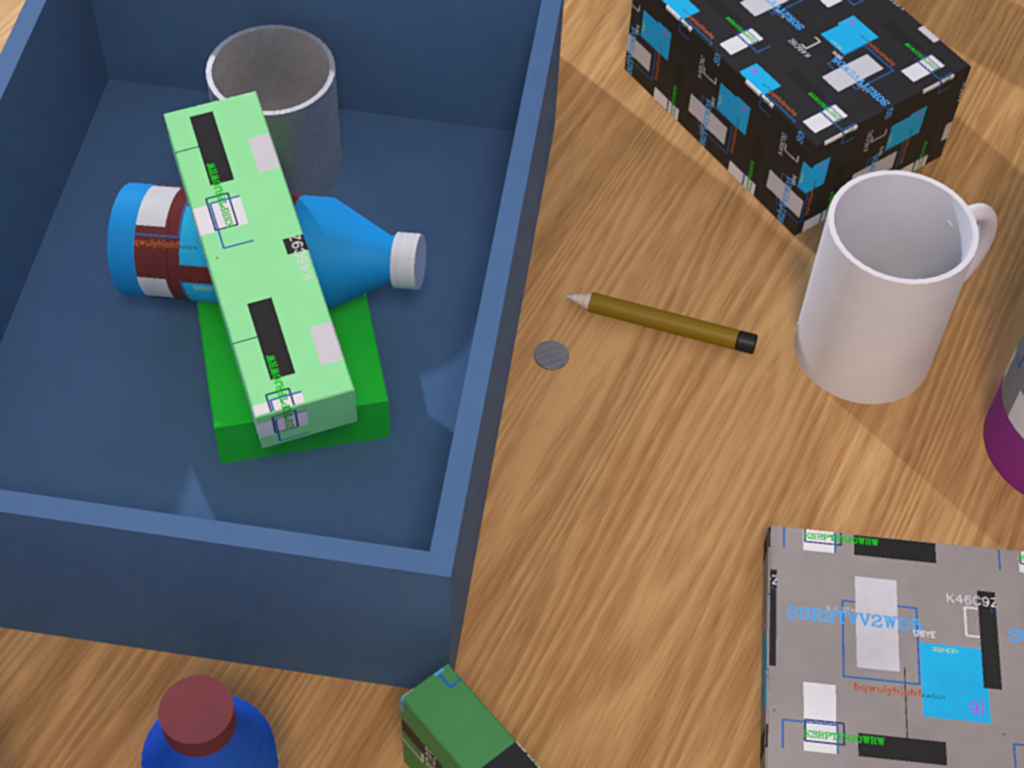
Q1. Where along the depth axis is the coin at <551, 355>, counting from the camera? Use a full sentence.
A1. The distance from the camera to the coin at <551, 355> comes out to 97.0 centimetres.

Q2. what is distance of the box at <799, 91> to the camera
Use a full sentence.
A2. Measured from the camera, the box at <799, 91> is 99.2 centimetres away.

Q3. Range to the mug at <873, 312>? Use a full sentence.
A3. The picture puts the mug at <873, 312> at a depth of 89.5 centimetres.

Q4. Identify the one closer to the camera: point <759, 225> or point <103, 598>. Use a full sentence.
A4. In the depth comparison of point <759, 225> and point <103, 598>, the closer one is point <103, 598>.

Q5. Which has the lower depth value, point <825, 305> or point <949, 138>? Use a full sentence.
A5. Of the two, point <825, 305> and point <949, 138>, the one nearest the camera is point <825, 305>.

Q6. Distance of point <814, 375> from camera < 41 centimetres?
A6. No.

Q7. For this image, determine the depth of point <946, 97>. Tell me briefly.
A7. The depth at point <946, 97> is 102.0 centimetres.

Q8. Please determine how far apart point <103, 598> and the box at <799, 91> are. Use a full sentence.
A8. Going straight from point <103, 598> to the box at <799, 91> covers 49.1 centimetres.

